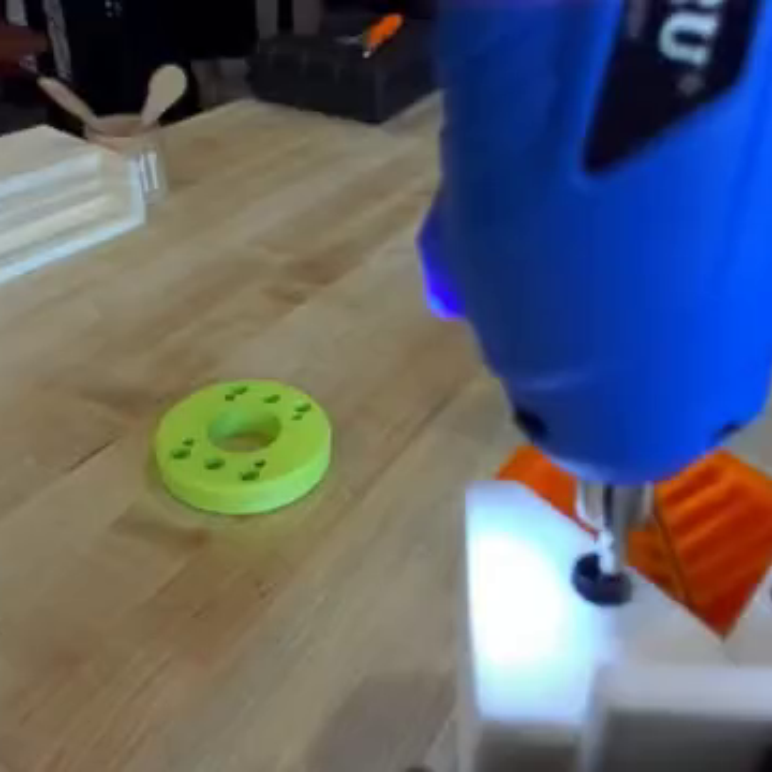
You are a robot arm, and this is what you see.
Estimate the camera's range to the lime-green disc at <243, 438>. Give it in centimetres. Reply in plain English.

The lime-green disc at <243, 438> lies at roughly 42.6 centimetres from the camera.

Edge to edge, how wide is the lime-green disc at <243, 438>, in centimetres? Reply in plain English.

To fit around the lime-green disc at <243, 438>, the fingers should spread 8.8 centimetres.

